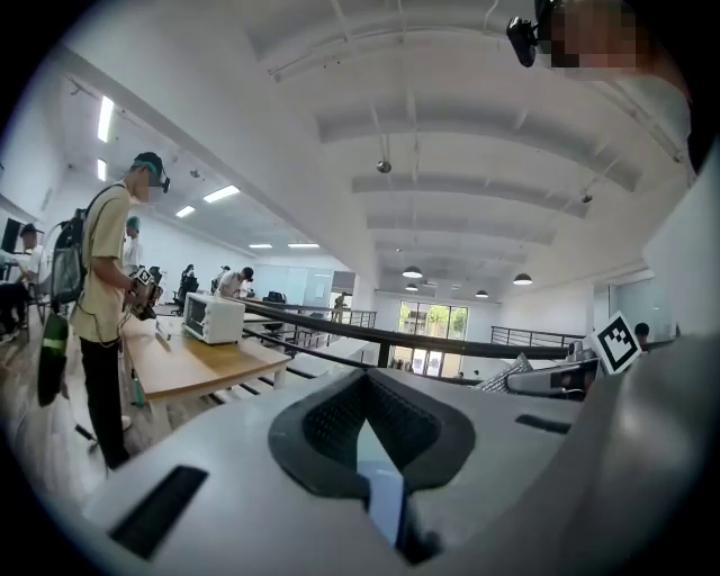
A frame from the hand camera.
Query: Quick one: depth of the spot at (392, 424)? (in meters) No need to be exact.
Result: 0.08 meters.
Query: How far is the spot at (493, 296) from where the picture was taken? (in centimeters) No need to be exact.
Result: 618 centimeters.
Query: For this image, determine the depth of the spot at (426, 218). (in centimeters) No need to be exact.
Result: 455 centimeters.
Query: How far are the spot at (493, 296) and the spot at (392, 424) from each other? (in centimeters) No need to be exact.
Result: 824 centimeters.
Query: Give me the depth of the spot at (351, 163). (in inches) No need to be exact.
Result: 117 inches.
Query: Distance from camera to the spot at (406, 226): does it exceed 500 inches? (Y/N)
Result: N.
